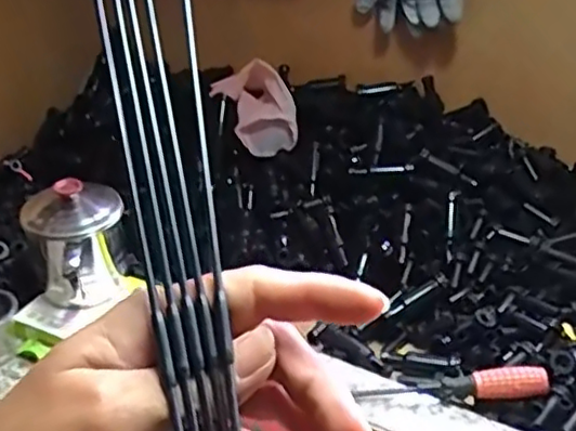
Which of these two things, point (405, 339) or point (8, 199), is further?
point (8, 199)

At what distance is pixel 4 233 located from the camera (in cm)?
69.7

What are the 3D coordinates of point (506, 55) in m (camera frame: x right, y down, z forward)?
(0.230, -0.168, 0.729)

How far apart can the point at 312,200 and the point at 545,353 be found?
0.286 meters

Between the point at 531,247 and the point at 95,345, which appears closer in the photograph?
the point at 95,345

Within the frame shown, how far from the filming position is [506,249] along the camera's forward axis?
0.678m

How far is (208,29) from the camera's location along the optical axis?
2.929ft

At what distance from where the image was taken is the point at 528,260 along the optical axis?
64.8cm

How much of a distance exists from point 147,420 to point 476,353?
0.437 metres

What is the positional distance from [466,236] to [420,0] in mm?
255

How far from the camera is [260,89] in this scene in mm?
866

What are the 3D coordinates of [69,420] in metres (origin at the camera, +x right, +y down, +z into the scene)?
(-0.062, 0.058, 0.198)

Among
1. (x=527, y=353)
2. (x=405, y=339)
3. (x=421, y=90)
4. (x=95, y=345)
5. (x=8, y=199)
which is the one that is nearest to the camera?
(x=95, y=345)

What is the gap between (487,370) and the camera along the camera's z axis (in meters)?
0.542

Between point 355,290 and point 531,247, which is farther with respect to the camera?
point 531,247

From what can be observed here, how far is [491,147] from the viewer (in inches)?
29.84

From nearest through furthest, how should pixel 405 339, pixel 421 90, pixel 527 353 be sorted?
pixel 527 353
pixel 405 339
pixel 421 90

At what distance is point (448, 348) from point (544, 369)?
0.297 ft

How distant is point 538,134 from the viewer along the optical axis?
2.479ft

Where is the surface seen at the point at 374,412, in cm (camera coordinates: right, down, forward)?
(6.6, 15.0, 53.7)

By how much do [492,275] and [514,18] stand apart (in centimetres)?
26.6

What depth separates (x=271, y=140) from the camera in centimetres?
80.7

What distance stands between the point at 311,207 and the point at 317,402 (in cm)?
51.7
